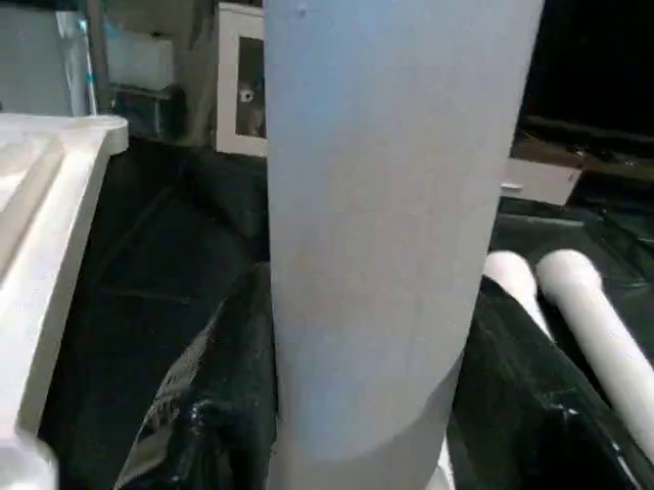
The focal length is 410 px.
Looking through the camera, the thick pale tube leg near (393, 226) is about 60 mm away.
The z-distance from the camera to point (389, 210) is 59 mm.
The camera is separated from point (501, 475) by 69 mm.
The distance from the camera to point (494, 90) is 56 mm.
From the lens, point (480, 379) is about 75 mm away.
